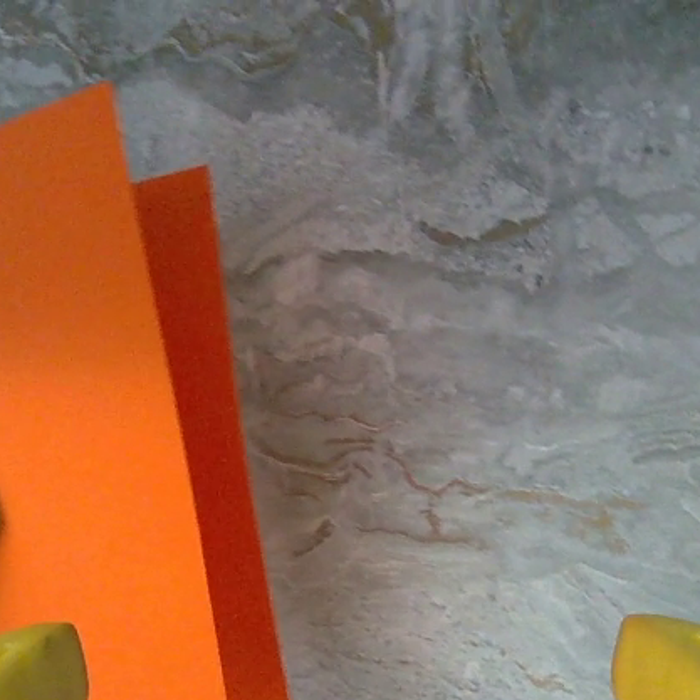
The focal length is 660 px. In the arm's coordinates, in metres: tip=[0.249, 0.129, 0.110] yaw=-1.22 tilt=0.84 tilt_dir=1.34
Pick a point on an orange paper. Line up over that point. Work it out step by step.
Orange paper: pixel (47, 378)
Going straight down, the gripper lands at: (610, 535)
Gap right in the image ≈ -0.116 m
Gap up in the image ≈ 0.042 m
Image right, in the arm's axes = (cos(yaw), sin(yaw)) = (cos(-1.22), sin(-1.22)) = (0.344, -0.939)
Image up, in the arm's axes = (-sin(yaw), cos(yaw)) = (0.939, 0.344)
Move = gap right × image right + gap up × image up = -0.116 × (0.344, -0.939) + 0.042 × (0.939, 0.344) = (0.000, 0.123) m
Goal = tip + move = (0.249, 0.129) + (0.000, 0.123) = (0.249, 0.252) m
Distance to move = √(0.000² + 0.123²) = 0.123 m
Lined up before the move (within 0.02 m)? 0.123 ≥ 0.02, so no
